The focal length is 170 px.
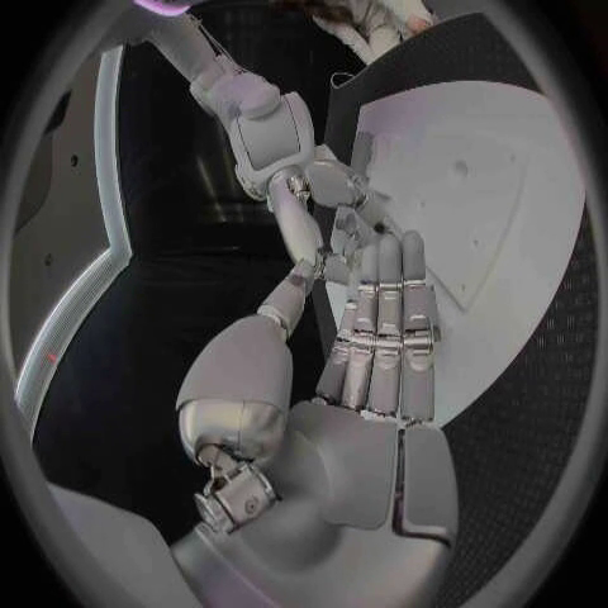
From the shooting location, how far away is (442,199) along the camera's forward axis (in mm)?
120

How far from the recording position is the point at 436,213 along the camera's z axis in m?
0.129

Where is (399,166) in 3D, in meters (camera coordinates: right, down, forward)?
(0.121, -0.144, 0.176)

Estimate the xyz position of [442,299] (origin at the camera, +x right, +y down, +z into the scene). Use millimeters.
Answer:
(127, -5, 130)

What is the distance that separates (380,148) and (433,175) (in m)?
0.123

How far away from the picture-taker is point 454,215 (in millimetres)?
110

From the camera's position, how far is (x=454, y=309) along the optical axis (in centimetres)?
11.7

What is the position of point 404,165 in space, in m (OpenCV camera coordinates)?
(0.124, -0.140, 0.167)

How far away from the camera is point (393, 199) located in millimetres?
194

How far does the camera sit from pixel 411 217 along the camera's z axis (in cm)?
16.5

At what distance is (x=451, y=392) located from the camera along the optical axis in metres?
0.111

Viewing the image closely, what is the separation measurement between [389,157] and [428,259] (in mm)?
140

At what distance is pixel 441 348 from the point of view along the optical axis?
0.422 feet

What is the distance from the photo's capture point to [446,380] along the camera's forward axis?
0.119 m
